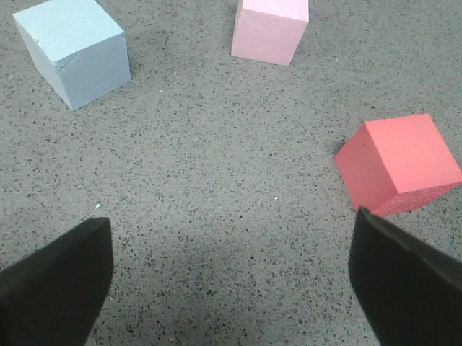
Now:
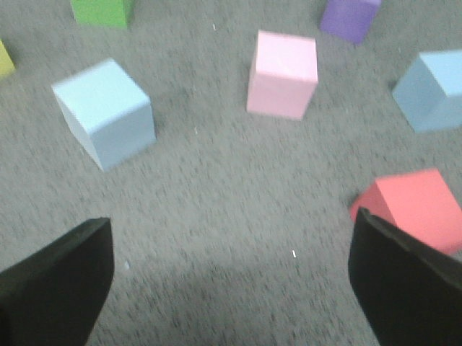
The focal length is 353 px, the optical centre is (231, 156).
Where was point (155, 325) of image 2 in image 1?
[128, 267]
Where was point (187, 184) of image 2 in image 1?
[165, 126]
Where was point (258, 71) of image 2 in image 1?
[244, 8]
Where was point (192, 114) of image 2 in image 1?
[171, 55]
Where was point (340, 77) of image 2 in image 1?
[330, 25]
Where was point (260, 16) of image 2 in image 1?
out of view
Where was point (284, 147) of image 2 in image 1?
[269, 93]
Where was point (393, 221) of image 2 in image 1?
[381, 162]
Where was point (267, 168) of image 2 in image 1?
[251, 113]
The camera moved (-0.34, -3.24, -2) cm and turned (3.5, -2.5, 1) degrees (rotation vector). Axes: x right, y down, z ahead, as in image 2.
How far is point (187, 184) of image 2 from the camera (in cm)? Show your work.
Same point in image 1: (165, 126)
Lens distortion: small
With the camera's turn undone = (165, 126) rotated by (-3.5, 2.5, -1) degrees = (181, 149)
Shift in y = 149 - 184 = -35 px
Pixels from centre = 149 - 156 = -7 px
Depth = (focal length · move down - pixels from centre · move ahead) / shift = (353 · (-3.24) - (-7) · (-2)) / (-35) = (-1143.72 - 14) / (-35) = -1157.72 / (-35) = 33.1 cm
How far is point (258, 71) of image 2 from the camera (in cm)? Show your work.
Same point in image 1: (244, 8)
Lens distortion: small
With the camera's turn undone = (244, 8) rotated by (-3.5, 2.5, -1) degrees = (257, 32)
Shift in y = 32 - 71 = -39 px
Pixels from centre = 32 - 156 = -124 px
Depth = (focal length · move down - pixels from centre · move ahead) / shift = (353 · (-3.24) - (-124) · (-2)) / (-39) = (-1143.72 - 248) / (-39) = -1391.72 / (-39) = 35.7 cm
